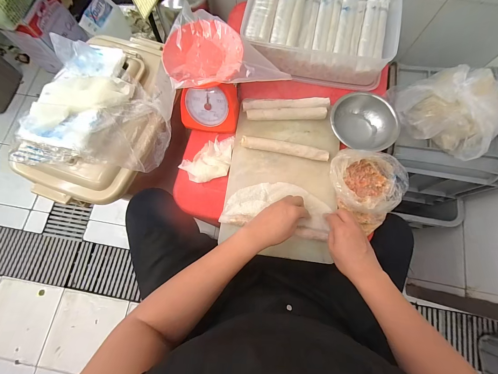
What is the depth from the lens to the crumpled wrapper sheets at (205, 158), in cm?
57.4
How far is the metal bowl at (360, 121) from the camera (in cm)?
55.5
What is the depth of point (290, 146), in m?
0.56
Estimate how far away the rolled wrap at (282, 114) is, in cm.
58.9
